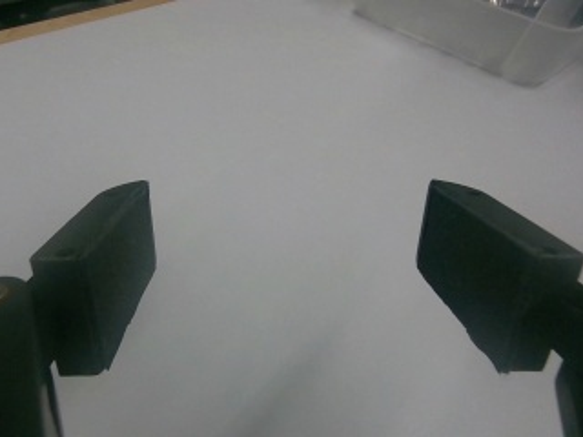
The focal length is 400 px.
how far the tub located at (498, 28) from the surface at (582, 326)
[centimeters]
around 36 centimeters
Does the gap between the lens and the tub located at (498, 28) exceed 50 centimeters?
no
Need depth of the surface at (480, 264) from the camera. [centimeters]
around 9 centimeters
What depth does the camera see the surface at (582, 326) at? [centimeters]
around 7 centimeters
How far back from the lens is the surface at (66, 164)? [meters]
around 0.22 meters
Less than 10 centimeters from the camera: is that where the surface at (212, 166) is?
no
